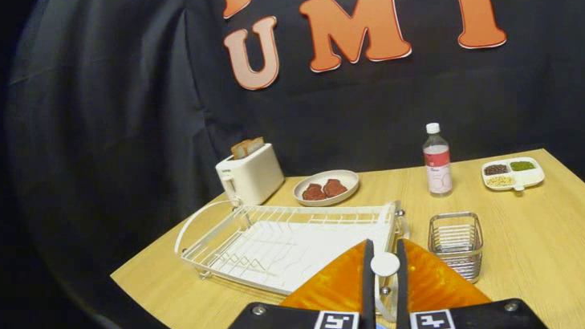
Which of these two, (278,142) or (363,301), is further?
(278,142)

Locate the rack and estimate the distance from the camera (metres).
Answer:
[286,243], 0.530 metres

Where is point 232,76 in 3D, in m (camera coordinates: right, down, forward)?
(-0.273, -0.397, 1.027)

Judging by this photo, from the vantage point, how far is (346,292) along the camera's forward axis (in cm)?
9.2

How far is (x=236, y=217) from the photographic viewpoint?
0.602 metres

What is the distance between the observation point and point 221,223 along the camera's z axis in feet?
1.827

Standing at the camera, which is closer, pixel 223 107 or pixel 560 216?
pixel 560 216

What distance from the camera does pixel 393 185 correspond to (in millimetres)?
653

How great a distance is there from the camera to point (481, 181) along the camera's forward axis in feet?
1.681

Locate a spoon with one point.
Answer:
[386,269]

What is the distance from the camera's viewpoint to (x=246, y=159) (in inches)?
28.71

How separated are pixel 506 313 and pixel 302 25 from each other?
3.138 ft

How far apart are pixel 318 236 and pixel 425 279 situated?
17.51 inches

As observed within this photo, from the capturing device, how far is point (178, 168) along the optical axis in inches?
42.87

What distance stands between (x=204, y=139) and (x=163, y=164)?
234mm

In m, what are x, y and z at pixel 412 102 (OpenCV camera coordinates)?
(0.356, -0.216, 0.714)

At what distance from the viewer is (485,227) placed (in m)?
0.369

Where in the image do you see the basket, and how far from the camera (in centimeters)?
(457,243), 33.0 centimeters

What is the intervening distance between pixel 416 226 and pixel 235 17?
1.073 metres
